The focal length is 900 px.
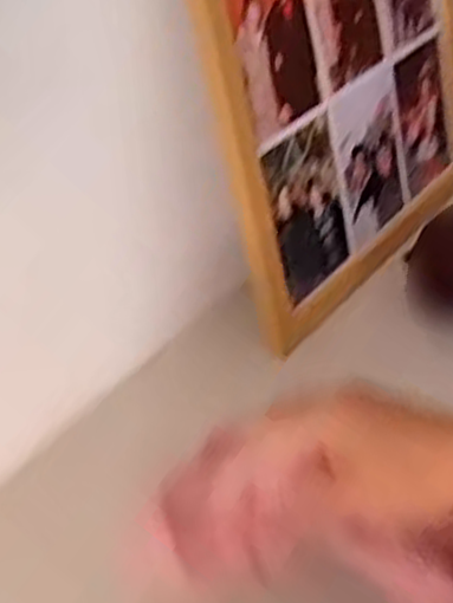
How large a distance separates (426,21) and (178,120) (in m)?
0.314

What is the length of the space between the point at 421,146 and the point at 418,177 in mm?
29

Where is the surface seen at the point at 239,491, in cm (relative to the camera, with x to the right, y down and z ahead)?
(0.7, 9.3, 45.3)

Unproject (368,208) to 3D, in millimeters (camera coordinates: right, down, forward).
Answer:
(118, -77, 745)

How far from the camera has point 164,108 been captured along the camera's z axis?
57.8 centimetres

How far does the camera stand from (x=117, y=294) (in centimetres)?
60.4

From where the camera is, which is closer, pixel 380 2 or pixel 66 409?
pixel 66 409

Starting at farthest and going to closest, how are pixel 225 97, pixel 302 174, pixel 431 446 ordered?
pixel 302 174
pixel 225 97
pixel 431 446

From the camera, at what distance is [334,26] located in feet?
2.217

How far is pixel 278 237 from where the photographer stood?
659 mm

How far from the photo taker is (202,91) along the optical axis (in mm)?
578

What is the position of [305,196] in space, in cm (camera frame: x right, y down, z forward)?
(6.0, -7.9, 67.5)

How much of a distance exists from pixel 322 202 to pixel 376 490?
30.4 centimetres

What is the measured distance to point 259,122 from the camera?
0.617 m

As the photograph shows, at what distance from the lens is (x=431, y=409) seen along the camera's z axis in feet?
1.517

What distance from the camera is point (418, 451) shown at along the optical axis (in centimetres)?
43.2

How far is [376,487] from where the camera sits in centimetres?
43.9

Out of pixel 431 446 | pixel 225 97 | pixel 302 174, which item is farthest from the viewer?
pixel 302 174

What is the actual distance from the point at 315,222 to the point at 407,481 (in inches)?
11.63

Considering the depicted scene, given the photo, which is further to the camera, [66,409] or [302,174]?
[302,174]

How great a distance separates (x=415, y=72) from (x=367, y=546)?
1.568 feet

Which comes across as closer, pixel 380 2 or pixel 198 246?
pixel 198 246

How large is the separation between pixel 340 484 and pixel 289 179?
0.280 metres
